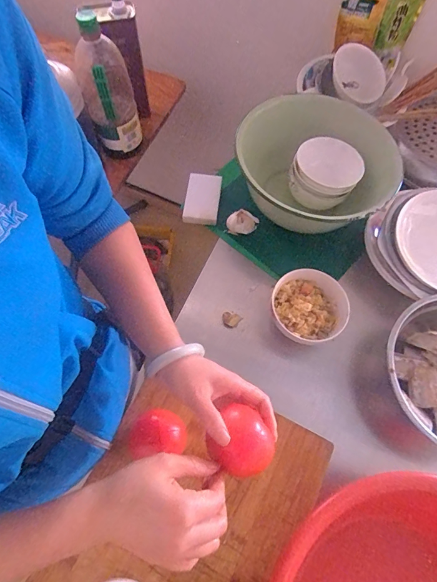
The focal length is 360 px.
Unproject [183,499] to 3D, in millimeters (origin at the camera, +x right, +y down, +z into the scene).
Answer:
(-28, 164, 278)

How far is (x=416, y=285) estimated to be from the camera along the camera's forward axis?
1.870 feet

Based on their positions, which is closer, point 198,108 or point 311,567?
point 311,567

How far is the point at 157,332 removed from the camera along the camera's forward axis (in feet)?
1.23

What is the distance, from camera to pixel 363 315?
25.32 inches

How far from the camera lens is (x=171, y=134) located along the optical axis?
3.904 feet

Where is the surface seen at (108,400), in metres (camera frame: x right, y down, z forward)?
(-0.129, 0.128, 0.418)

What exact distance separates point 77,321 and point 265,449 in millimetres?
217

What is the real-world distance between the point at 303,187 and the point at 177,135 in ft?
2.33

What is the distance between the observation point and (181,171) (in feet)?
4.24

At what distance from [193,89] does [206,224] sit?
2.004 feet

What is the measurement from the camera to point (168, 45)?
3.130 feet

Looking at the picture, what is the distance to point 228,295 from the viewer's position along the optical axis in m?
0.72

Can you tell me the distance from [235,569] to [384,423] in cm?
33.3

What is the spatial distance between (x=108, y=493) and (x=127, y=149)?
683 millimetres

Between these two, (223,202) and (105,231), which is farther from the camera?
(223,202)

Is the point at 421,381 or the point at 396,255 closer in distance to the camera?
the point at 421,381

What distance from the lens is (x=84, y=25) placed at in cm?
59.0

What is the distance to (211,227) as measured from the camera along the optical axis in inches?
25.34

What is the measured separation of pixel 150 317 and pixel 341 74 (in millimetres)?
644

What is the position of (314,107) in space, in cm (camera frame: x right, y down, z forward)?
(17.0, -32.4, 64.3)

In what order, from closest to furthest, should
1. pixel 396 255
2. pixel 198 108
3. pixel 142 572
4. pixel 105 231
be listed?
pixel 105 231
pixel 142 572
pixel 396 255
pixel 198 108

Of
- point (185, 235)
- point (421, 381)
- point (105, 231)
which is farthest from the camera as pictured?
point (185, 235)
